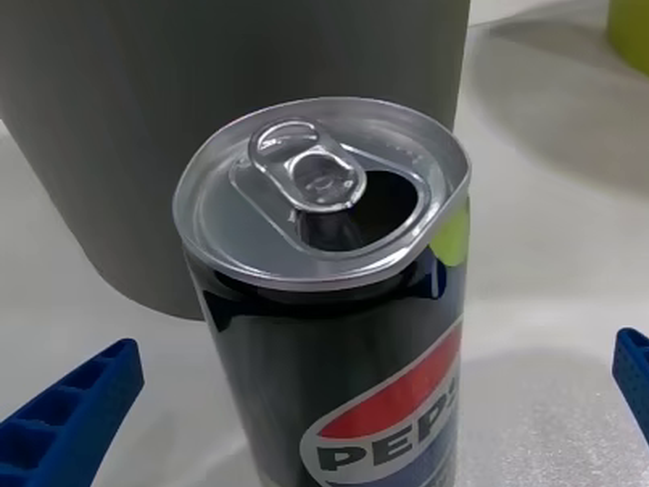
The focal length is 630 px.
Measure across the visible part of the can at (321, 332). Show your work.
Physical span ≈ 4.7 cm
Edge pixels: (211, 332), (461, 332)
Span in pixels = 461 - 211 = 250 px
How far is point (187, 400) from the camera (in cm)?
19.6
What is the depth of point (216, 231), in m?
0.107
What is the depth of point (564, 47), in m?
0.369
